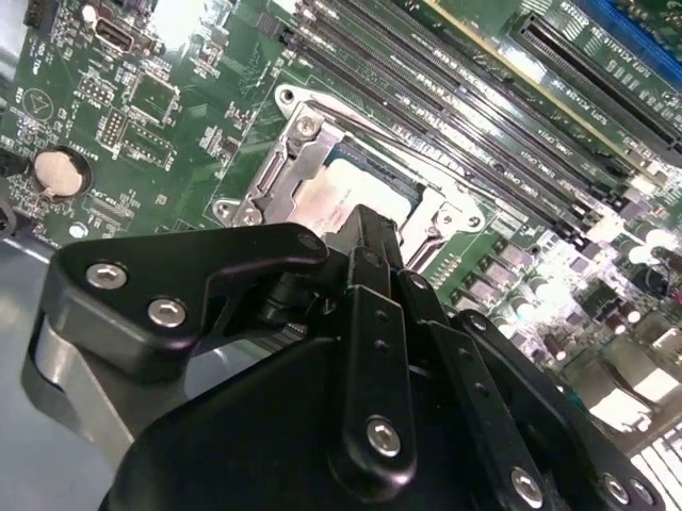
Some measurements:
Which one is deeper in the image, point (x=593, y=361) or point (x=83, y=78)? Answer: Point (x=593, y=361).
Which one is deeper in the image, point (x=294, y=310) or point (x=315, y=175)? Answer: Point (x=315, y=175).
Which one is deeper in the image, point (x=287, y=26) or point (x=645, y=376)? Answer: Point (x=645, y=376).
How far from the camera would you say point (x=477, y=168) is? Answer: 6.9 inches.
